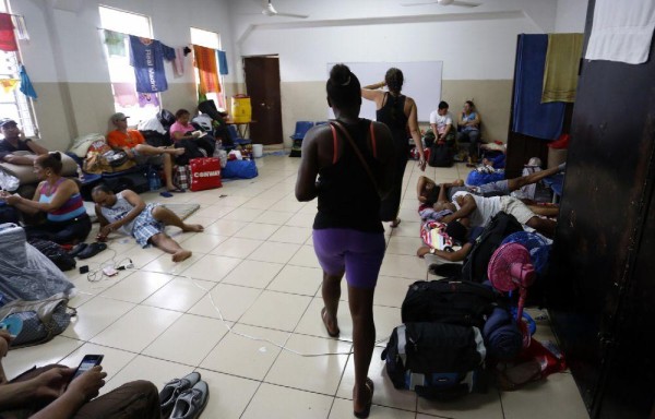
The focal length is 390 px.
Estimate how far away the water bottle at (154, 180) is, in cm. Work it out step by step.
Edges: (152, 170), (156, 190)
Real size ≈ 30.5 cm
Size in the image = √((156 - 152)² + (190 - 170)²) = 20 px
Depth = focal length × real size / size in the image = 390 × 30.5 / 20 = 594.8 cm
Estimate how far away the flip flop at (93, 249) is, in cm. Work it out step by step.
Edges: (76, 257), (105, 242)
Real size ≈ 29.6 cm
Size in the image = √((105 - 76)² + (257 - 242)²) = 33 px
Depth = focal length × real size / size in the image = 390 × 29.6 / 33 = 349.8 cm
